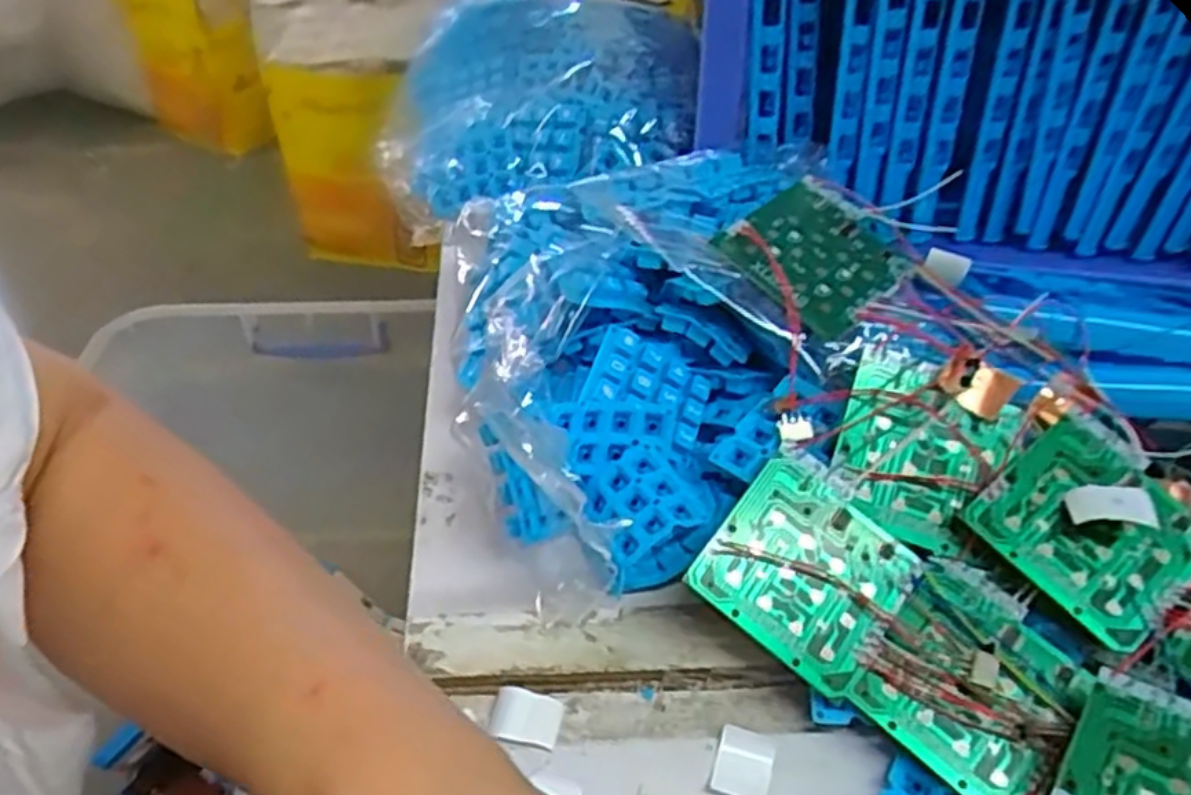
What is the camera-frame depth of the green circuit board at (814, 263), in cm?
40.0
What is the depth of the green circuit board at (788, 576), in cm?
33.8
